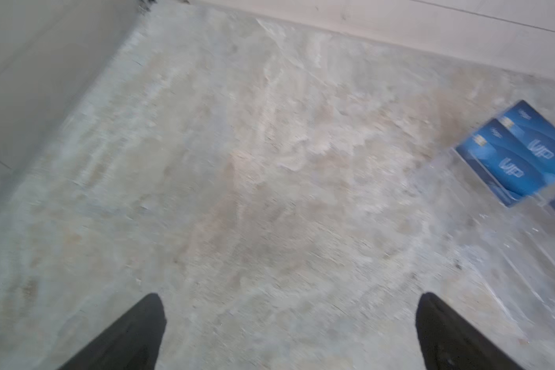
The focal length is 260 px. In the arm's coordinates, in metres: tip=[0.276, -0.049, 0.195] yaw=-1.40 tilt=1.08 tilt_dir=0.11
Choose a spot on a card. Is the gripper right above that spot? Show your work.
Card: pixel (508, 167)
Spot straight below the gripper: (263, 337)
Gap right in the picture ≈ 0.275 m
Gap up in the picture ≈ 0.149 m
Picture right, in the arm's axes = (cos(yaw), sin(yaw)) = (cos(-1.40), sin(-1.40)) = (0.170, -0.985)
Picture up, in the arm's axes = (-sin(yaw), cos(yaw)) = (0.985, 0.170)
Move = gap right * picture right + gap up * picture up = 0.275 * (0.170, -0.985) + 0.149 * (0.985, 0.170) = (0.194, -0.246) m
Goal = tip + move = (0.276, -0.049) + (0.194, -0.246) = (0.470, -0.295) m
Distance to move = sqrt(0.194^2 + (-0.246)^2) = 0.313 m
Lined up (within 0.02 m)? 0.313 >= 0.02, so no
